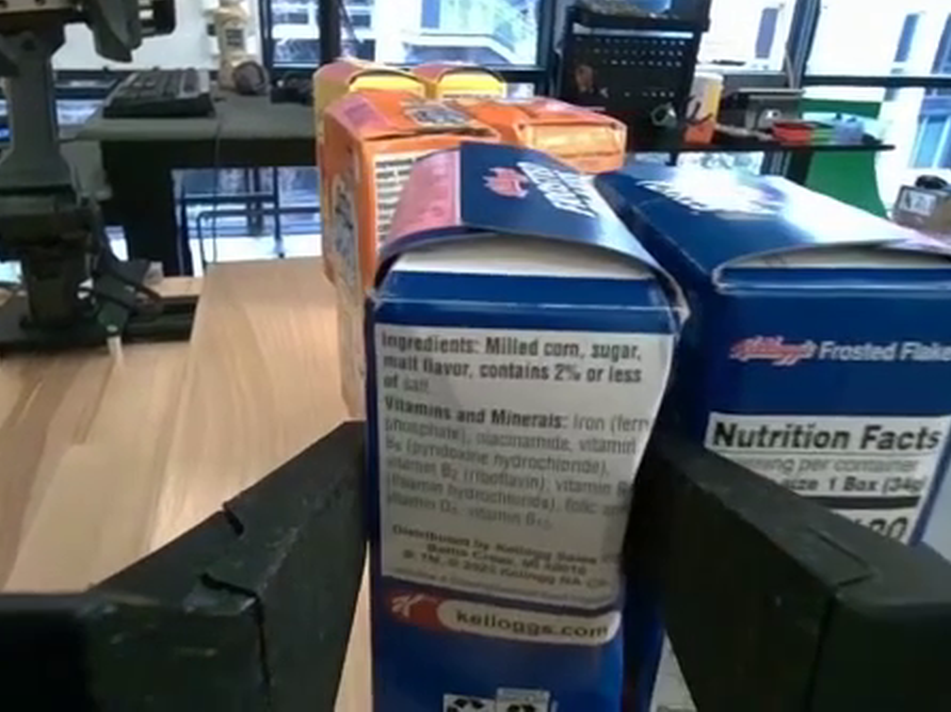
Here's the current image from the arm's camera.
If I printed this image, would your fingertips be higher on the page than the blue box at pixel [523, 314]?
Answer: Nope.
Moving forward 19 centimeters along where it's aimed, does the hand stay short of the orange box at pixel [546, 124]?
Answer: nope
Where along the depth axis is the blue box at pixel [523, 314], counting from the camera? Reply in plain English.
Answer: Somewhere near 8.0 centimeters.
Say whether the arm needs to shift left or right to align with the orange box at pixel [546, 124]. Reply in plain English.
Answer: I'm going with right.
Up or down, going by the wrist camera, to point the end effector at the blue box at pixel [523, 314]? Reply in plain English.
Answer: Up.
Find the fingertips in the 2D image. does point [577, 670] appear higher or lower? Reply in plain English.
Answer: In the 2D image, point [577, 670] appears lower than the fingertips.
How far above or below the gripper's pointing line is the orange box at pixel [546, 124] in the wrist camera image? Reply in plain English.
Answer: You need 3.8 centimeters up.
